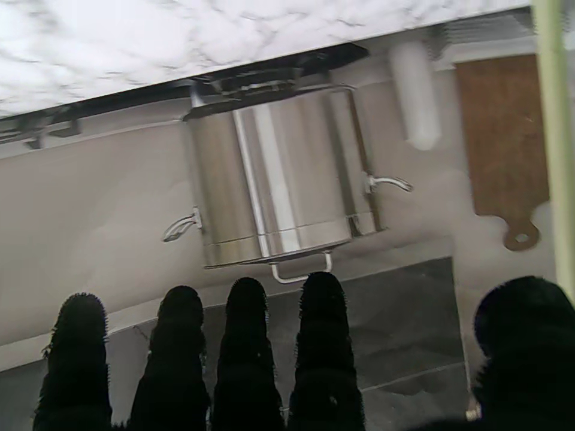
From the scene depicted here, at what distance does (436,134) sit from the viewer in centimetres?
54.3

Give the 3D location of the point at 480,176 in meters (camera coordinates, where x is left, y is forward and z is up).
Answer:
(-0.296, 0.556, 0.061)

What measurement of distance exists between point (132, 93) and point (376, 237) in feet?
1.372

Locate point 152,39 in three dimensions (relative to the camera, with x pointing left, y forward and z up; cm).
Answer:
(13.9, 32.1, 18.1)

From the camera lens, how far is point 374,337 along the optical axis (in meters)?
0.517

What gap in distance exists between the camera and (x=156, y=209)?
466mm

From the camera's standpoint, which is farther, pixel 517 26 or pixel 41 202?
pixel 517 26

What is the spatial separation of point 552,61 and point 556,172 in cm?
8.4

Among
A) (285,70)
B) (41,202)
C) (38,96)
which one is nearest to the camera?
(38,96)

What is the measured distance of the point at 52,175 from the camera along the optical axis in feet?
1.367

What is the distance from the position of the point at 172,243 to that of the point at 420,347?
1.352ft

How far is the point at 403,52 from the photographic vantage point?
1.722ft

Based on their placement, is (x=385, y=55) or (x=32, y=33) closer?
(x=32, y=33)

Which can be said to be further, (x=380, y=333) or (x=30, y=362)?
(x=380, y=333)

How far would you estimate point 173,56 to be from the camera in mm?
373

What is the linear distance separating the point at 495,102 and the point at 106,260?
63.3 centimetres

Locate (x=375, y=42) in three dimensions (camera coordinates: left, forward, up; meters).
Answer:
(-0.128, 0.515, 0.259)

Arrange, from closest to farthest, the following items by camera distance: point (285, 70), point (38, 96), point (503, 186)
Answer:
point (38, 96)
point (285, 70)
point (503, 186)

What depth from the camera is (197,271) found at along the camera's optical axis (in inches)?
19.10

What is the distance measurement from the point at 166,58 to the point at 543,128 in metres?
0.579

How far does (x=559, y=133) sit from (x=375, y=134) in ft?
0.872

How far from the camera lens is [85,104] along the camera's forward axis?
17.09 inches

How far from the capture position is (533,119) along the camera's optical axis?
570 millimetres
